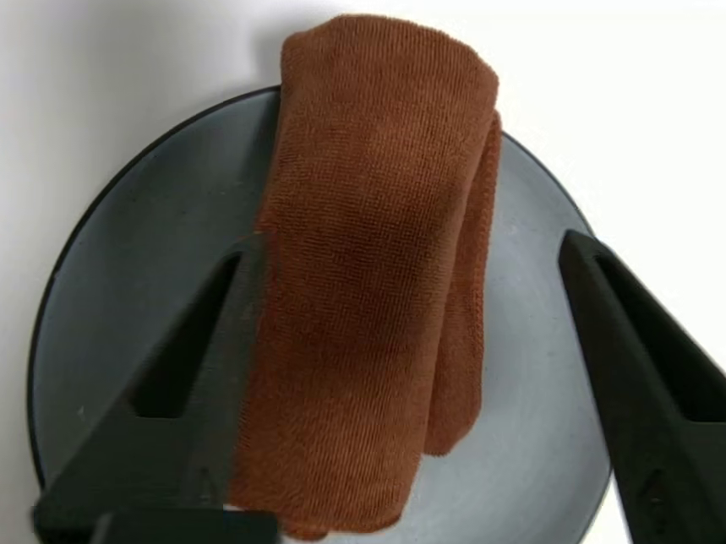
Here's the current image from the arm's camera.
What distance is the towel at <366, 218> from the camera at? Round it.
It's roughly 18 cm from the lens.
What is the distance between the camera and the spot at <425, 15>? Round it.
The spot at <425, 15> sits about 26 cm away.
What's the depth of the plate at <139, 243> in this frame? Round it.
About 21 cm from the camera.
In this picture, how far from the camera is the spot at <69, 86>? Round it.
22 cm from the camera.
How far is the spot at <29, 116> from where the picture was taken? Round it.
22 cm.
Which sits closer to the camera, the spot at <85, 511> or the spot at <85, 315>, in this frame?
I'd say the spot at <85, 511>.
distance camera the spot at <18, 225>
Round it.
That's 21 cm.
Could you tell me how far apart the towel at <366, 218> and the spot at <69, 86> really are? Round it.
About 14 cm apart.
